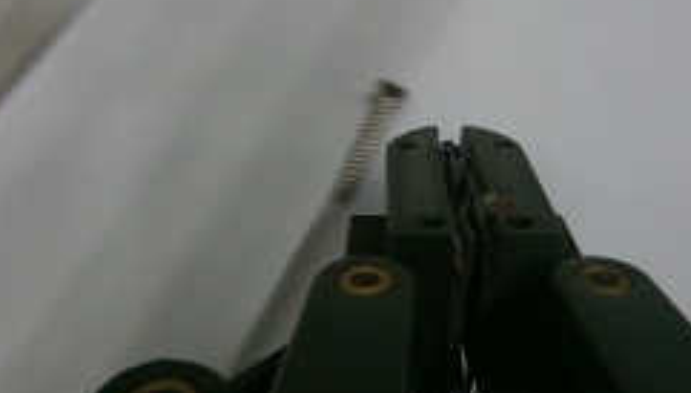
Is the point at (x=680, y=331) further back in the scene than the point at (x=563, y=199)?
Nope

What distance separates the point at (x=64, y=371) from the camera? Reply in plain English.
The camera is separated from the point at (x=64, y=371) by 10.2cm.

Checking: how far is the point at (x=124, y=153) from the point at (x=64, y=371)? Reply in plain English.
Taking depth into account, the point at (x=124, y=153) and the point at (x=64, y=371) are 3.8cm apart.

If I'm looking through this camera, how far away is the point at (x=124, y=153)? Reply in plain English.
The point at (x=124, y=153) sits 11.6cm from the camera.

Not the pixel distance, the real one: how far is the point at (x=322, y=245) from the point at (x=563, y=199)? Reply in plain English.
The estimated distance from the point at (x=563, y=199) to the point at (x=322, y=245) is 4.6cm.

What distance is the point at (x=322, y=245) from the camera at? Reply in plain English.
The camera sees the point at (x=322, y=245) at a depth of 11.0cm.

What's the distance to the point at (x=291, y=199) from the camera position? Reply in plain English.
The depth of the point at (x=291, y=199) is 11.3cm.

